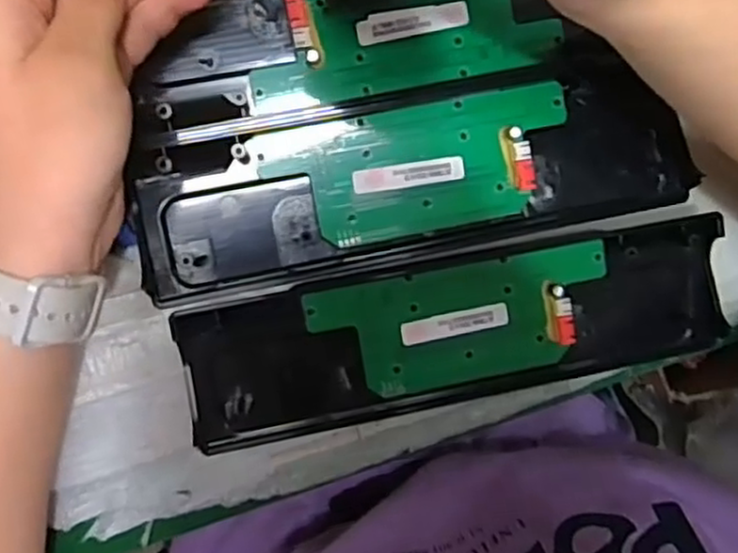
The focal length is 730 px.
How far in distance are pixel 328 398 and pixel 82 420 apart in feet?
0.35

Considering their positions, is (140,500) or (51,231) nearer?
(51,231)

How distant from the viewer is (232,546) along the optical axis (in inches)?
17.68

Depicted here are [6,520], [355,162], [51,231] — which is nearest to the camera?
[51,231]

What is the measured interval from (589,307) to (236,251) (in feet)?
0.54

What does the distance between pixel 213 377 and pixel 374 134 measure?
12.7 cm

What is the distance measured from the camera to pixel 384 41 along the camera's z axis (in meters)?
0.31

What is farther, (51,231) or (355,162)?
(355,162)

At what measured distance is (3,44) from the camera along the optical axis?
21.7cm

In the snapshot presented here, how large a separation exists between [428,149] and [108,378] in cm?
17.1

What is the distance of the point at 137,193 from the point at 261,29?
8.8 cm

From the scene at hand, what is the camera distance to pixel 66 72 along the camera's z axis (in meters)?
0.22

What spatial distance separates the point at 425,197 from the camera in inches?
12.61

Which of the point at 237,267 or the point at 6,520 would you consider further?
the point at 237,267

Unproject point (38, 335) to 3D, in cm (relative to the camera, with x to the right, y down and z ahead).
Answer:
(-10.6, 1.9, 23.7)

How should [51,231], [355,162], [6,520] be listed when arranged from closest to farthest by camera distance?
[51,231]
[6,520]
[355,162]

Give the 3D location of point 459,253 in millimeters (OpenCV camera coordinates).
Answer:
(42, -11, 335)

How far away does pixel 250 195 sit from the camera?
1.046 feet

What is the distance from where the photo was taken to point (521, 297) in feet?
1.08

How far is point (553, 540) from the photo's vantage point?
28.6cm

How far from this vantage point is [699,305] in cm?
34.6

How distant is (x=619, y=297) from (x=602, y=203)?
0.04 metres

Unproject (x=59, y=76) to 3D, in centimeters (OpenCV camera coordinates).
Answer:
(-9.2, -5.9, 21.6)
